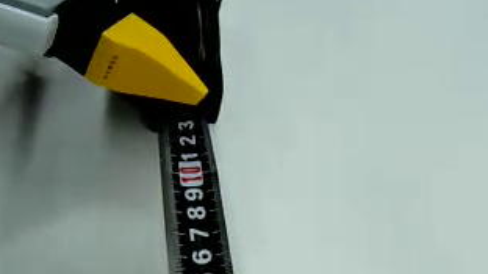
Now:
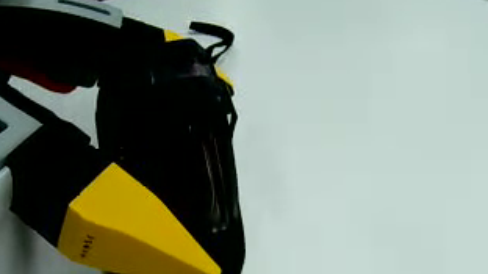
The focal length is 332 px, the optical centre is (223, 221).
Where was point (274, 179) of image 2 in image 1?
[253, 56]
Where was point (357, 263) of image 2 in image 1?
[321, 118]
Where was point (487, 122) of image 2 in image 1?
[455, 41]
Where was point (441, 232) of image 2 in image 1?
[400, 107]
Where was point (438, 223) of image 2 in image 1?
[397, 99]
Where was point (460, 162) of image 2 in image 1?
[423, 62]
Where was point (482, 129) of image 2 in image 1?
[449, 44]
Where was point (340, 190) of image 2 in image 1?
[309, 66]
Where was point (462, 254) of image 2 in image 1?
[419, 126]
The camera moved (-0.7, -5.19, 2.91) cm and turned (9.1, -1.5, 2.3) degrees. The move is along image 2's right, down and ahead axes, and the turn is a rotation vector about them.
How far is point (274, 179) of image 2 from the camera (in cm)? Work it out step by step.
Match in image 1: (253, 56)
Lens distortion: too large to triangulate
Depth by eye ≈ 17.7 cm
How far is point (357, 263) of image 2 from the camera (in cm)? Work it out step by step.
Match in image 1: (321, 118)
Lens distortion: too large to triangulate
Depth by eye ≈ 14.9 cm
